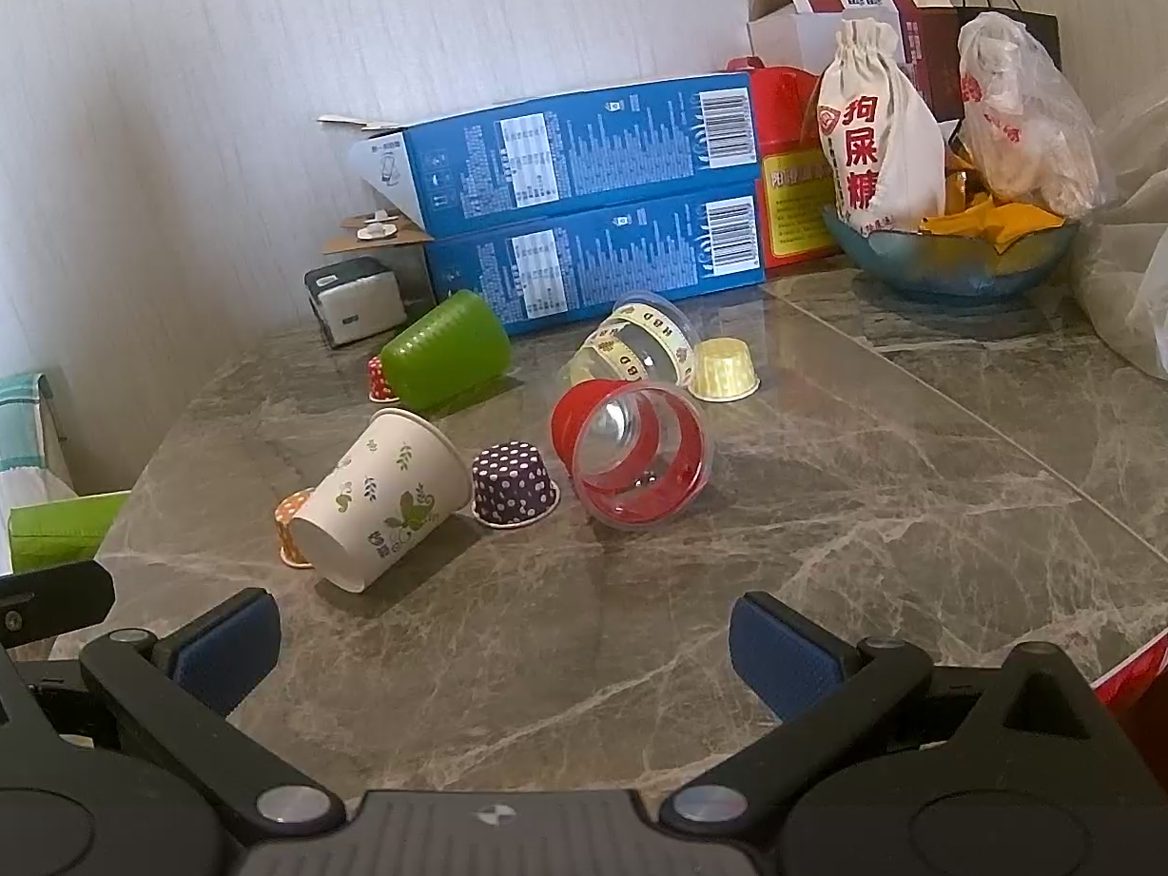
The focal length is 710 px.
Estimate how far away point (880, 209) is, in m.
0.490
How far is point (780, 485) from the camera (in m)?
0.366
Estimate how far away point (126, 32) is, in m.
0.691
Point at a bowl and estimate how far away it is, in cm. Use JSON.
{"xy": [929, 267], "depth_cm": 47.1}
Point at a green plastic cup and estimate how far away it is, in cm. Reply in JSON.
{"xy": [454, 349], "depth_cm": 53.2}
